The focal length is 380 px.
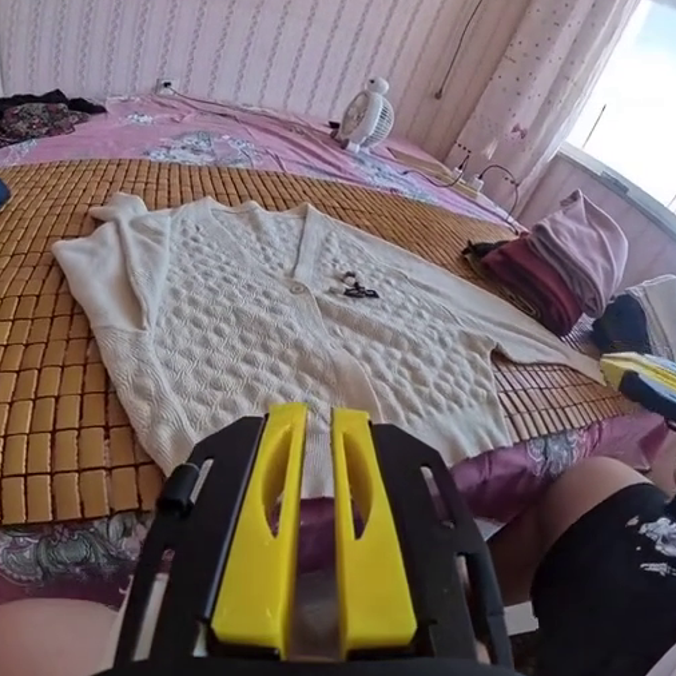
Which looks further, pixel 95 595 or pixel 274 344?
pixel 274 344

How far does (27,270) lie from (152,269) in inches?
6.82

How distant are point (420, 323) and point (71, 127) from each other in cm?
104.5

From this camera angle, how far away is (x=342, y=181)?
0.96m

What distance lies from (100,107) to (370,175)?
942mm

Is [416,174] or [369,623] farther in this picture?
[416,174]

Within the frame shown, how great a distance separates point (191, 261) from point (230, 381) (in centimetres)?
21.5

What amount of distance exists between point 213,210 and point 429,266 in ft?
1.26

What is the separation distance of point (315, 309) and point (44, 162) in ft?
2.36

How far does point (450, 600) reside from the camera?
0.189ft

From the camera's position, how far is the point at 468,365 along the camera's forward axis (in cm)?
47.2

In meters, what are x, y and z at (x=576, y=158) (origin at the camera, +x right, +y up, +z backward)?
(1.160, 0.929, -1.568)

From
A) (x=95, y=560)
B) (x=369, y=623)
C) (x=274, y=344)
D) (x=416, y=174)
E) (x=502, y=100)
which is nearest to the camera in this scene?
(x=369, y=623)

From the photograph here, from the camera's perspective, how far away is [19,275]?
0.35m

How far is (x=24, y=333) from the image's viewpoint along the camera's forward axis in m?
0.30

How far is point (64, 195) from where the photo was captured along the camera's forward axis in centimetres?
52.4

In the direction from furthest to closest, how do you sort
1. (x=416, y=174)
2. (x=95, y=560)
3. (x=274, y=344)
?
(x=416, y=174) > (x=274, y=344) > (x=95, y=560)

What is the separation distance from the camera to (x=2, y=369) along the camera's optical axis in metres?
0.26

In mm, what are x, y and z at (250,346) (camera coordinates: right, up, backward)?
(-87, -7, -372)

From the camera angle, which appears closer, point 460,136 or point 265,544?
point 265,544

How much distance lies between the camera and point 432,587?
0.06 metres

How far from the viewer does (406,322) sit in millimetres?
503

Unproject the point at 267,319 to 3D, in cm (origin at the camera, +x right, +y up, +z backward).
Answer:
(-7.5, 2.1, -40.5)
